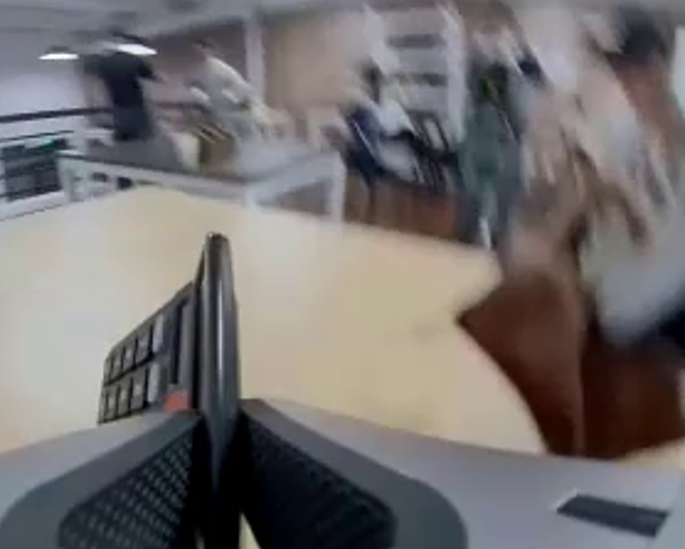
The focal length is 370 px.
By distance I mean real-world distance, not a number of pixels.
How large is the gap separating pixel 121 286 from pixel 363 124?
3777mm

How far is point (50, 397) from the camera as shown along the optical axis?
20.7 cm

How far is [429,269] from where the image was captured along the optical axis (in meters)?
0.540

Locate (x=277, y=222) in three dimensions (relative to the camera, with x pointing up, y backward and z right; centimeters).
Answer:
(9.1, -64.9, -11.2)

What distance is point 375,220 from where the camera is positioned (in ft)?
13.217

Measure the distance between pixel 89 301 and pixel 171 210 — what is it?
359 millimetres

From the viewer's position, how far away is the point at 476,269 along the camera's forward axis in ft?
1.851

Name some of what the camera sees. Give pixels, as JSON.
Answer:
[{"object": "calculator", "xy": [203, 363]}]

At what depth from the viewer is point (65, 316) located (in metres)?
0.292

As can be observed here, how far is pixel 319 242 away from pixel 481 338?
39.6 cm

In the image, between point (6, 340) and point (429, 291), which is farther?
point (429, 291)

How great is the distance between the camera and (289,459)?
8.6cm

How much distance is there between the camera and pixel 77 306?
0.311 meters

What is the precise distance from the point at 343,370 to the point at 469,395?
0.351ft

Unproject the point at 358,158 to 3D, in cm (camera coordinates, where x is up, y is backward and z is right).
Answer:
(119.0, -382.8, 19.9)

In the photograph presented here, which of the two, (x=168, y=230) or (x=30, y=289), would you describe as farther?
(x=168, y=230)

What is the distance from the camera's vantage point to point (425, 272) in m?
0.534

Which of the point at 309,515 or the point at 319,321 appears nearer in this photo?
the point at 309,515
